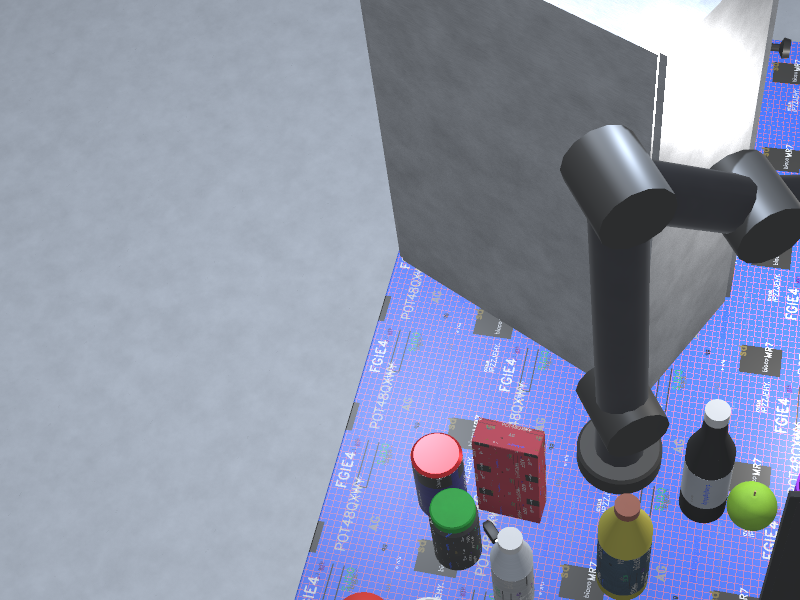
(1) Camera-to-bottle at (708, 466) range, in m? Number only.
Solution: 1.66
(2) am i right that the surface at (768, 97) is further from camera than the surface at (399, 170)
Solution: Yes
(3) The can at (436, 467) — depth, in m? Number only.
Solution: 1.72
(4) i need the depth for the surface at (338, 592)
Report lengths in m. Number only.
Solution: 1.76
